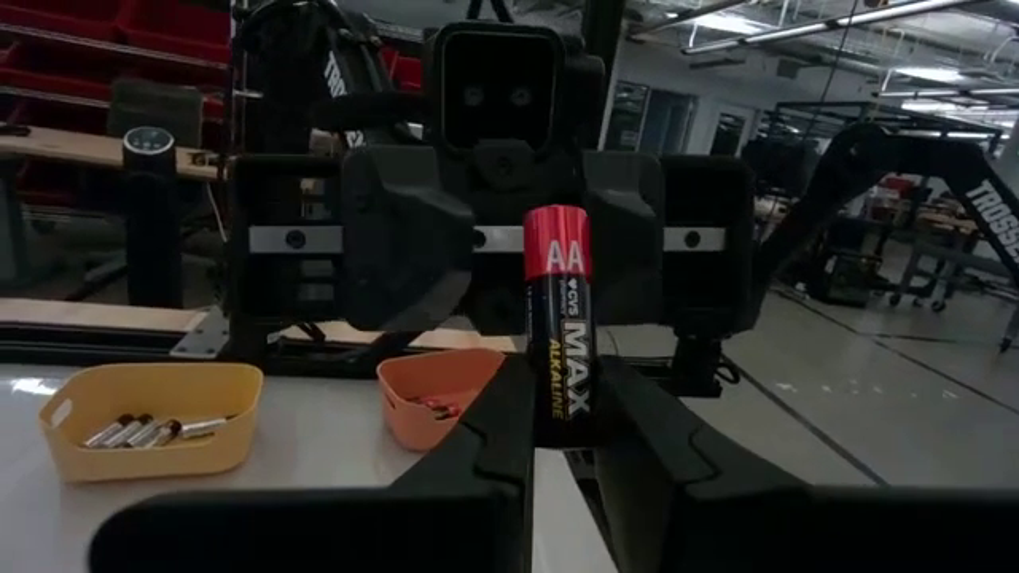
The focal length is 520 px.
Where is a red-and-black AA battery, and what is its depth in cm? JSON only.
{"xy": [558, 229], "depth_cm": 11.3}
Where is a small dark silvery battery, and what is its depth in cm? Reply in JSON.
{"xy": [104, 435], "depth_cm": 45.1}
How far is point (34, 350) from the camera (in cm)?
56.4
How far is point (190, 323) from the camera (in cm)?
69.1
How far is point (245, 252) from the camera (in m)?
0.179
